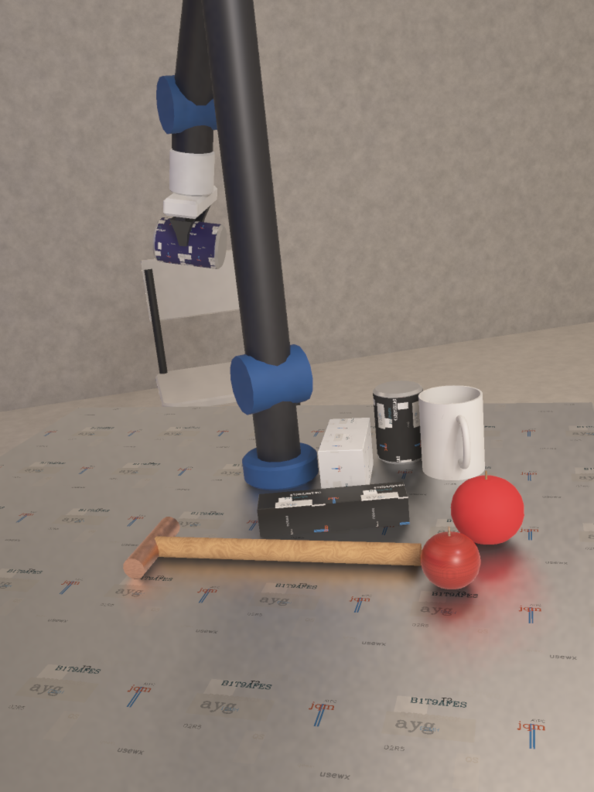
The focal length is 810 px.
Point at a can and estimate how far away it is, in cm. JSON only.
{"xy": [397, 421], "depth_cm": 117.2}
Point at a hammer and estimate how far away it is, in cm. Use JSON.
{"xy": [264, 550], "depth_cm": 93.8}
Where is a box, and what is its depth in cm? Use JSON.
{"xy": [346, 453], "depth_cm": 106.9}
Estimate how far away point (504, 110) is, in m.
4.393
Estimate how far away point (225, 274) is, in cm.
275.4
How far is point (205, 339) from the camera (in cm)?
435.9
